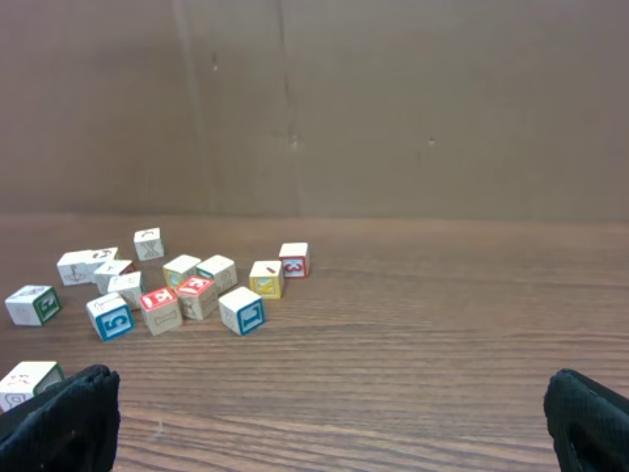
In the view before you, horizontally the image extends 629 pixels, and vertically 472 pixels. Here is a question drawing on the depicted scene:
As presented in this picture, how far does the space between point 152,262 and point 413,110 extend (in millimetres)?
391

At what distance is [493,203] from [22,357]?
570 millimetres

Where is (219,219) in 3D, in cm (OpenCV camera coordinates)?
(-14.6, -2.6, 67.1)

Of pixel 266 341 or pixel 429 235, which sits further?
pixel 429 235

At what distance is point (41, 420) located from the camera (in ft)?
0.237

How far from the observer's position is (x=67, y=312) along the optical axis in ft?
1.545

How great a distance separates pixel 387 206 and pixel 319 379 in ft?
1.087

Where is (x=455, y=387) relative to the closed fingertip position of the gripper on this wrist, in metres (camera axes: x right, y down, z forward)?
(0.104, 0.084, 0.231)

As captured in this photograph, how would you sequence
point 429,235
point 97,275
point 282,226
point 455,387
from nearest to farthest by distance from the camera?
1. point 455,387
2. point 97,275
3. point 429,235
4. point 282,226

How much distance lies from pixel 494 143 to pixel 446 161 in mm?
66

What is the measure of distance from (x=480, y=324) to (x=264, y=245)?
0.299 metres

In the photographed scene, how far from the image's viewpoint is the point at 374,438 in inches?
11.51

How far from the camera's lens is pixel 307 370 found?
358 mm

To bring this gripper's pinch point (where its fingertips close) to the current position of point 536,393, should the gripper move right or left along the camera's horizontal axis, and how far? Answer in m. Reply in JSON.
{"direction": "right", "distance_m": 0.162}

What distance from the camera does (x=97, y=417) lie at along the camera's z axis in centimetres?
8.6

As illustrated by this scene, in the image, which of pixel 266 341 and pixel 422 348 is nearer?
pixel 422 348

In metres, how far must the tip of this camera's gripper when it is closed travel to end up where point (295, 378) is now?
0.271

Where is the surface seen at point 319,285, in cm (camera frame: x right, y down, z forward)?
(0.6, 5.5, 47.5)

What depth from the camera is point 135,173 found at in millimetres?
690

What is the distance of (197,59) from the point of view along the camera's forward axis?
58.3 centimetres

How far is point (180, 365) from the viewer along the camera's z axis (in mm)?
378

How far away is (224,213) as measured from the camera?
68.6 centimetres

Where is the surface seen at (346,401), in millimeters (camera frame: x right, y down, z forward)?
(25, 126, 323)

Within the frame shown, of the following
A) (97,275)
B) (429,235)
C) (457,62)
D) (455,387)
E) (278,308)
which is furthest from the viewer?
(429,235)

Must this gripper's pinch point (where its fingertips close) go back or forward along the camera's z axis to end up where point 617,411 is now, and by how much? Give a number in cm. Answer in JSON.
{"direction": "back", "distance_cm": 2.4}

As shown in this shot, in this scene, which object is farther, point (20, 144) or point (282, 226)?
point (20, 144)

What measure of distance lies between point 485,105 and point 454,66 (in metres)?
0.064
